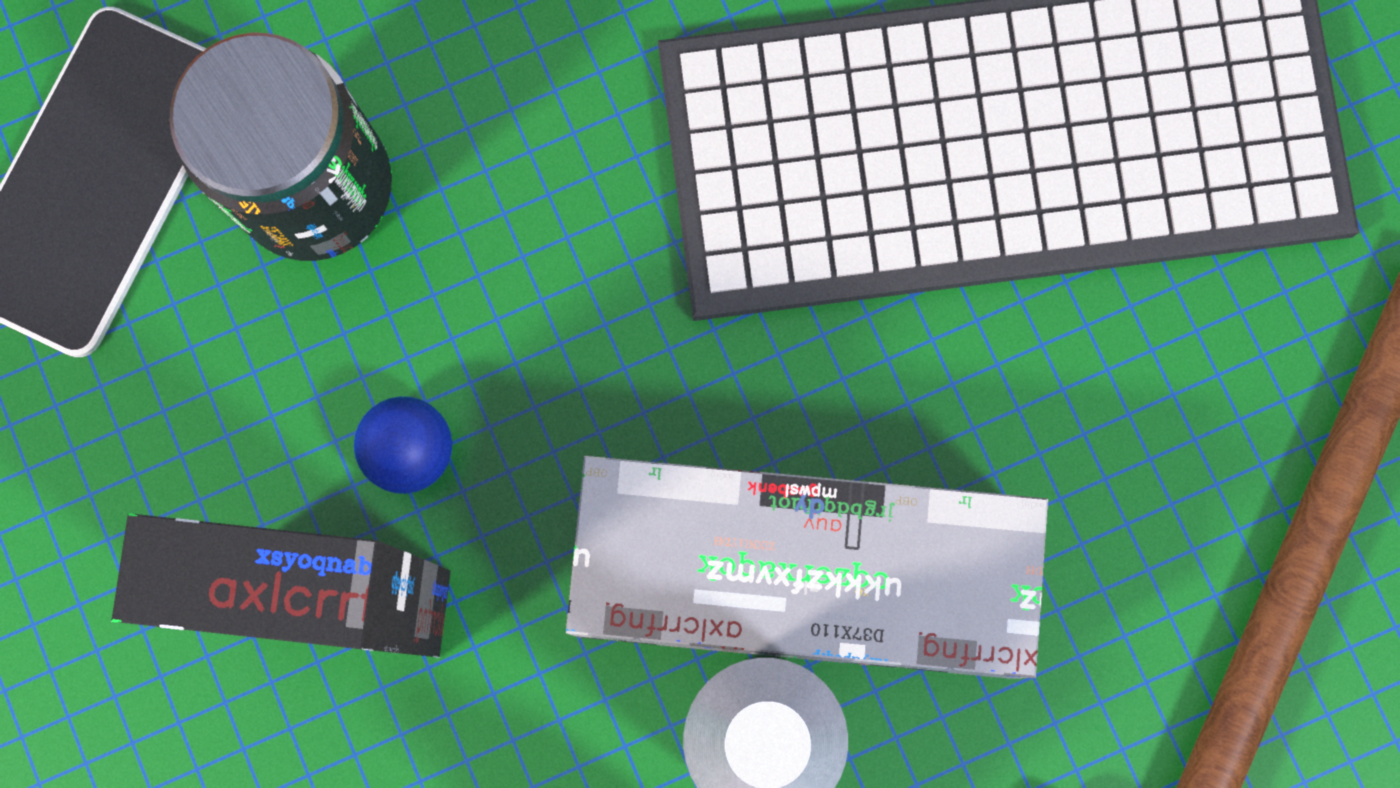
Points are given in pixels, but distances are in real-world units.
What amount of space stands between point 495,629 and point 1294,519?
13.95 inches

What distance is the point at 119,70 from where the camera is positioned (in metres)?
0.897

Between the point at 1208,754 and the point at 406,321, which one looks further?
the point at 406,321

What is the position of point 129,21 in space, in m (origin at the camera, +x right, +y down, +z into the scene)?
(-0.264, -0.173, 0.900)

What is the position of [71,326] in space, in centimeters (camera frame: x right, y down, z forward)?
(-28.4, -3.1, 87.9)

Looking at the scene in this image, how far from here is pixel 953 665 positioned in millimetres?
783

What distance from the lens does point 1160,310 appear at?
2.883ft

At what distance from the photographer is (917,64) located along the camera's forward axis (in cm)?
88.4

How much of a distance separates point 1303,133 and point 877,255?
20.0 centimetres

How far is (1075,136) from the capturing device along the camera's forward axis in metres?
0.874

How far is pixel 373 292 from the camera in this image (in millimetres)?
887

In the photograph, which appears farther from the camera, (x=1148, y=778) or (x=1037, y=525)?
(x=1148, y=778)

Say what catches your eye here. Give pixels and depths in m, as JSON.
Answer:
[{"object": "jar", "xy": [280, 146], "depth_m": 0.779}, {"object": "phone", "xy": [92, 183], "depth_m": 0.889}]

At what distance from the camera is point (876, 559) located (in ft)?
2.593

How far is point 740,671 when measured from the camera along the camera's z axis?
73.0 centimetres

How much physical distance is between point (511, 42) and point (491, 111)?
0.112 feet

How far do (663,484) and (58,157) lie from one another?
32.9 cm

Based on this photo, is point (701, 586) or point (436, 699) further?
point (436, 699)
